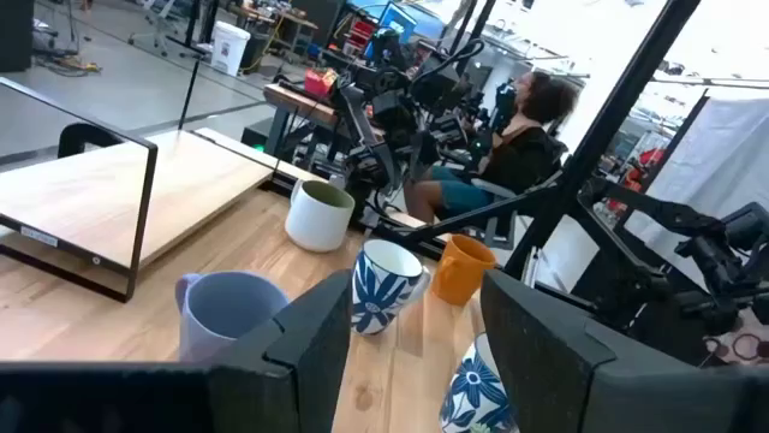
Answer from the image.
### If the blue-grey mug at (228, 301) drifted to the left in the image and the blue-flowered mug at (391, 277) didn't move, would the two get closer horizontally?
No

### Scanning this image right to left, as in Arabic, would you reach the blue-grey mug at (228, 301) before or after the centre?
After

